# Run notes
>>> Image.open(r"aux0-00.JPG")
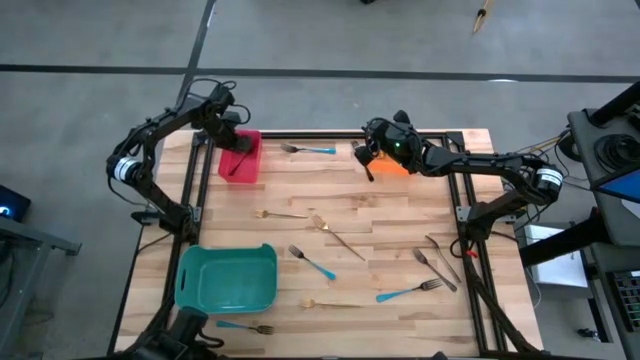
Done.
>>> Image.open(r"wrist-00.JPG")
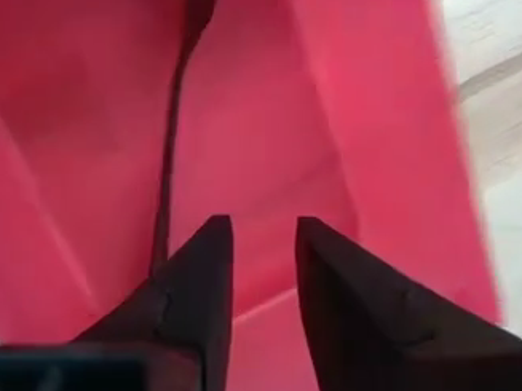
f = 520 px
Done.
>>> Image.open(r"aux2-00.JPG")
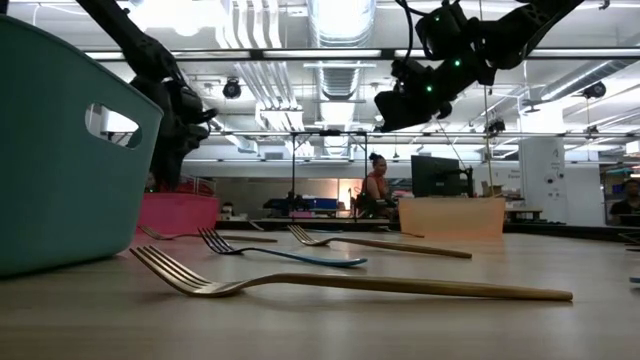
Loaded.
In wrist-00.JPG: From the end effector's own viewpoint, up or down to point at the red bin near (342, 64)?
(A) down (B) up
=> B
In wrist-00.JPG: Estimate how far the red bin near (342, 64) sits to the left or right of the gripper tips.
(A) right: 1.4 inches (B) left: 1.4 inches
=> A
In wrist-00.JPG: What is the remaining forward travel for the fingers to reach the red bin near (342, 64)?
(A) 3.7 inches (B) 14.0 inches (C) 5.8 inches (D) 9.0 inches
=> A
